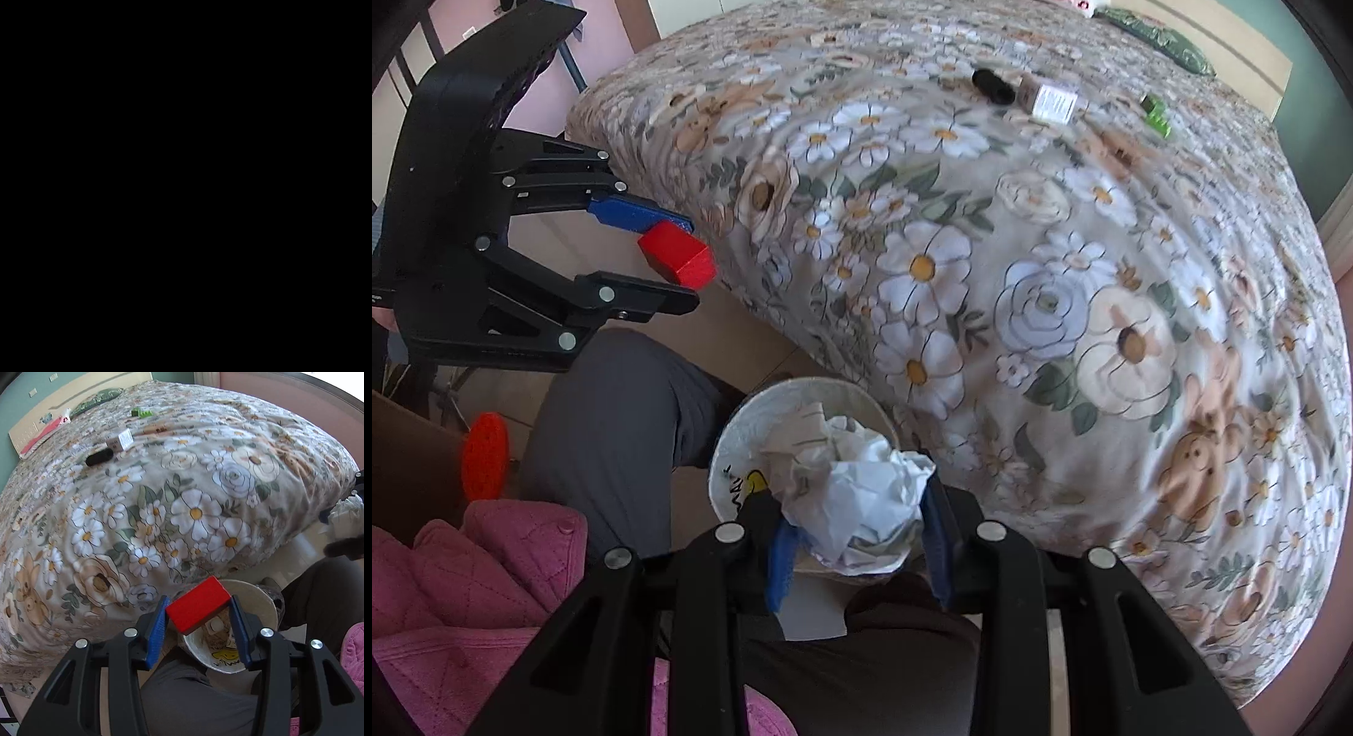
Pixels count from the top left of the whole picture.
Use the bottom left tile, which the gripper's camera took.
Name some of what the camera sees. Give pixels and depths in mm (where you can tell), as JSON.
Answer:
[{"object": "paper ball", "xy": [349, 513]}, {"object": "red rectangular block", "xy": [197, 607], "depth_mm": 104}, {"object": "small white box", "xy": [122, 440], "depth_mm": 333}, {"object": "white waste bin", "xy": [265, 610], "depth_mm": 418}]

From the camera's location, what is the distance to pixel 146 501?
0.813 feet

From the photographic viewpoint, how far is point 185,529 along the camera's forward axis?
243 mm

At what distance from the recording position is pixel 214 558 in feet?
0.926

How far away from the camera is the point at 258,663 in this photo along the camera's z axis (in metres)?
0.060

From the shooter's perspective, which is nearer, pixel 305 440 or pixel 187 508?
pixel 187 508

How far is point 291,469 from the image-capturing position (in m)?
0.260

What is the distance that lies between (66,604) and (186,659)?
1.080 ft

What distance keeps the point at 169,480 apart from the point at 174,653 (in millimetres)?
452

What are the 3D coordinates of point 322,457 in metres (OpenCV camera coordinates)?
(0.347, -0.253, 0.273)

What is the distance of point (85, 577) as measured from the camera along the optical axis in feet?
0.760

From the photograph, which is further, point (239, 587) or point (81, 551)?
point (239, 587)

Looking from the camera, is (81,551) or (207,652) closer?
(81,551)

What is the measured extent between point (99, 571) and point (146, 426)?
45.5 centimetres

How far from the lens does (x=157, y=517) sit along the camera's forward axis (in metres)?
0.244

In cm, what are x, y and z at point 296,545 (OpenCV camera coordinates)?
(57.6, -4.5, 72.3)

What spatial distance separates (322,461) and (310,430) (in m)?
0.193

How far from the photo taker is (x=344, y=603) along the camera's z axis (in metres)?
0.218
